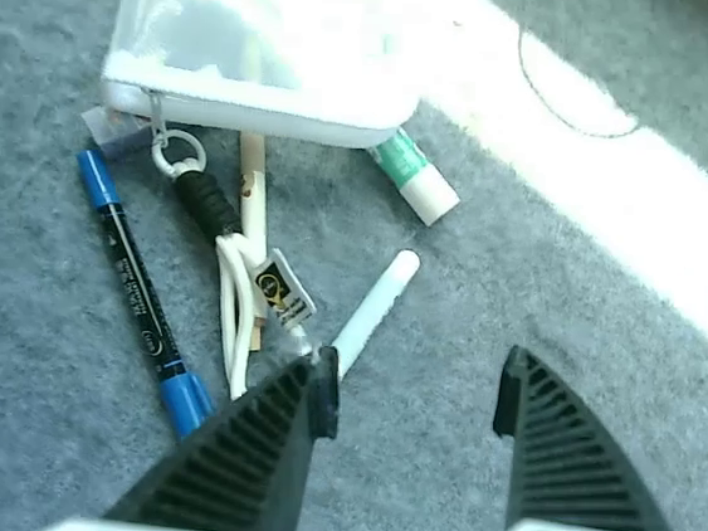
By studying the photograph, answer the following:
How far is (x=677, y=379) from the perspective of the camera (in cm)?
28.1

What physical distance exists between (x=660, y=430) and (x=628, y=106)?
0.561 ft

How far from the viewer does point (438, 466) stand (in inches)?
9.88

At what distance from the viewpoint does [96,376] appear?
231mm

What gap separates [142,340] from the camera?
236 millimetres

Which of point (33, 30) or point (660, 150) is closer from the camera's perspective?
point (33, 30)

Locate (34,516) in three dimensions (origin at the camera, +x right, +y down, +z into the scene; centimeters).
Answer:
(-12.0, 9.4, 21.9)

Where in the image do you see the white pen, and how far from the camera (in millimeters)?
[375,297], 249 millimeters

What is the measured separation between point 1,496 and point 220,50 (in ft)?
0.62

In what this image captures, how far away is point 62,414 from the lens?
0.23 metres

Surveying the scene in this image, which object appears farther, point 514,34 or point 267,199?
point 514,34

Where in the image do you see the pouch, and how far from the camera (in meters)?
(263,29), 0.235 meters

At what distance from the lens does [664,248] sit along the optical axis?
0.961 ft

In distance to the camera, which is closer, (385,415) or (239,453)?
(239,453)

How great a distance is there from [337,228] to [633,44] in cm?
20.5

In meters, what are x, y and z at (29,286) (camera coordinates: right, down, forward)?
(-0.129, 0.008, 0.231)

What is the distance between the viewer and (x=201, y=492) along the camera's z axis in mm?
86

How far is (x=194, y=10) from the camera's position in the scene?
229mm
